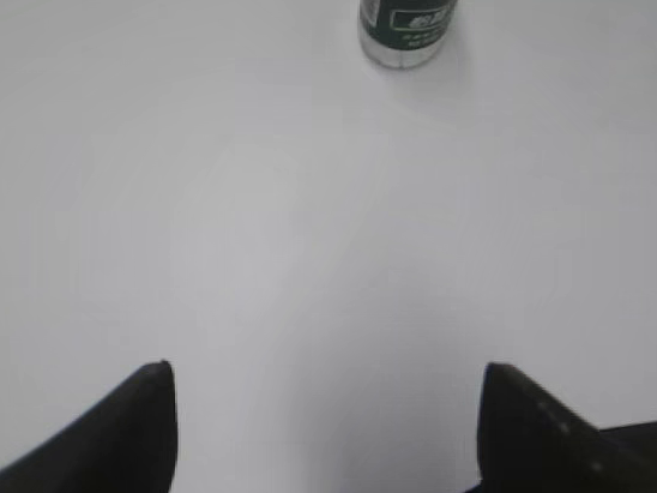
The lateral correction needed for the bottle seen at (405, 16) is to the right.
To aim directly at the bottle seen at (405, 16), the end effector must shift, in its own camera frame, up.
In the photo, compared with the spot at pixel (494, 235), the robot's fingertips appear lower.
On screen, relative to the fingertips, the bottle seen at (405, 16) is higher.
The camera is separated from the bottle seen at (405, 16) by 335 mm.
